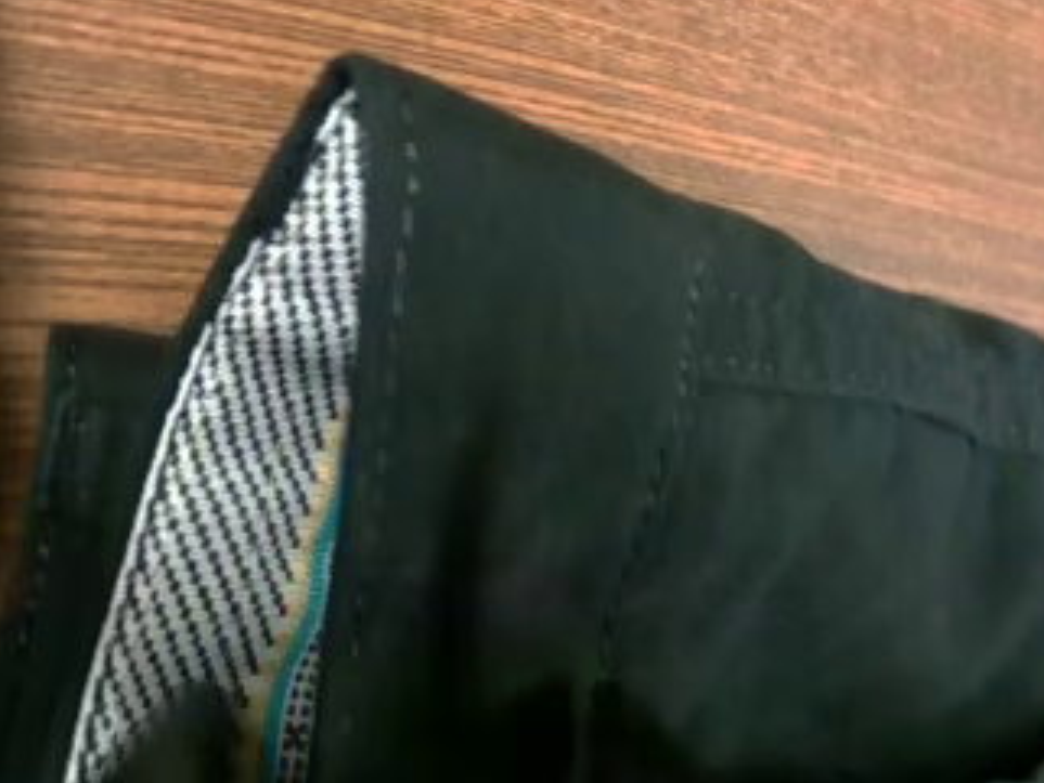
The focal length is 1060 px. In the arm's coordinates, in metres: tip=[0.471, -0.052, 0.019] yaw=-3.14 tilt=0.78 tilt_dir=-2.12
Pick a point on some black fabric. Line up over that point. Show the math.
Black fabric: pixel (1016, 618)
Going straight down, the gripper lands at: (384, 727)
Offset right in the picture ≈ 0.130 m
Offset up in the picture ≈ 0.008 m
Picture right, in the arm's axes = (cos(yaw), sin(yaw)) = (cos(-3.14), sin(-3.14)) = (-1.000, -0.002)
Picture up, in the arm's axes = (-sin(yaw), cos(yaw)) = (0.002, -1.000)
Move = offset right · picture right + offset up · picture up = 0.130 · (-1.000, -0.002) + 0.008 · (0.002, -1.000) = (-0.130, -0.008) m
New position = tip + move = (0.471, -0.052) + (-0.130, -0.008) = (0.341, -0.060) m
Length of the move = √((-0.130)² + (-0.008)²) = 0.130 m
Lined up before moving (within 0.02 m)? 0.130 ≥ 0.02, so no
